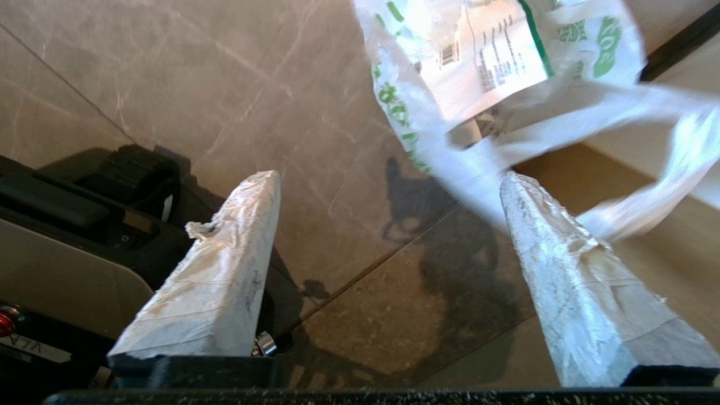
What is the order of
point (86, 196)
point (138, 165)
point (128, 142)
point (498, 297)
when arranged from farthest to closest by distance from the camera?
point (498, 297)
point (128, 142)
point (138, 165)
point (86, 196)

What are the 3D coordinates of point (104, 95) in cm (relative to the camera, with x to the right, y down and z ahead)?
(-36.5, -15.3, 52.0)

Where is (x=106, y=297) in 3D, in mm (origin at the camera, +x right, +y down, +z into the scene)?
(-232, 87, 331)

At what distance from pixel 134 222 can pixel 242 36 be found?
273 millimetres

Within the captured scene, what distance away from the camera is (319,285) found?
0.634 meters

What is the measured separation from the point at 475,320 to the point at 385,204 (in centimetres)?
28.7

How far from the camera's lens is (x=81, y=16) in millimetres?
483

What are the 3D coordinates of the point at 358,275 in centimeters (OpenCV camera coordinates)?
(-0.3, 12.3, 61.9)

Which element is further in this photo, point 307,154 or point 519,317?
point 519,317

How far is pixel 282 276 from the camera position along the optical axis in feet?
2.073

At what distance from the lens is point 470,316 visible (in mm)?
651

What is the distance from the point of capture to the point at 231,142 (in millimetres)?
536

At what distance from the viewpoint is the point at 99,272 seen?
0.319 m

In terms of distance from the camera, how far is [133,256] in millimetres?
333

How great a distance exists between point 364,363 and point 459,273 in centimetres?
26.1

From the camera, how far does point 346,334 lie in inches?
26.44

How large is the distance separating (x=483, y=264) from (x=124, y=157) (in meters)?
0.553

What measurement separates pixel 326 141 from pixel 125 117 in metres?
0.296

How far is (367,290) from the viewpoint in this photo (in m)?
0.631

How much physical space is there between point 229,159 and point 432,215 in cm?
31.8

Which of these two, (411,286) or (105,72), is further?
(411,286)

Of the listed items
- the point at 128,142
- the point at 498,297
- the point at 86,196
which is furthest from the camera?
the point at 498,297

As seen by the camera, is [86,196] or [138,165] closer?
[86,196]
